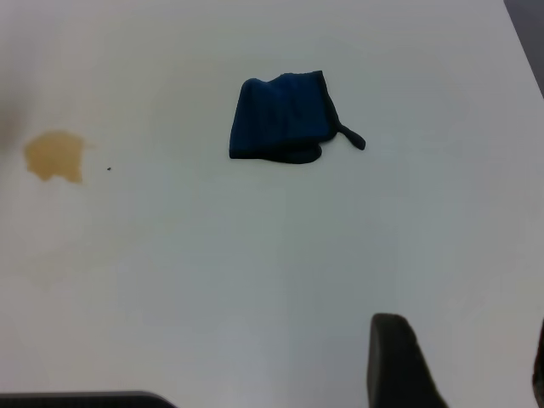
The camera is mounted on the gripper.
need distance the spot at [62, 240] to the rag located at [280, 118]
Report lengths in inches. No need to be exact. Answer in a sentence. From the spot at [62, 240] to the rag located at [280, 118] it is 11 inches.
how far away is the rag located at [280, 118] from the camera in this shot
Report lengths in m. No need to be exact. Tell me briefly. The depth of the rag located at [280, 118] is 0.60 metres.
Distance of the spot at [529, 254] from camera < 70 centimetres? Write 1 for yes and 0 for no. 1
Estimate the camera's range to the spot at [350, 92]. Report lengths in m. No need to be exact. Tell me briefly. The depth of the spot at [350, 92] is 0.64 metres.
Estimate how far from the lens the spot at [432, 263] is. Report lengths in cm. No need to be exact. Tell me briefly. The depth of the spot at [432, 263] is 51 centimetres.
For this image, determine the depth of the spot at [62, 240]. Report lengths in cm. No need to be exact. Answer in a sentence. The spot at [62, 240] has a depth from the camera of 54 centimetres.
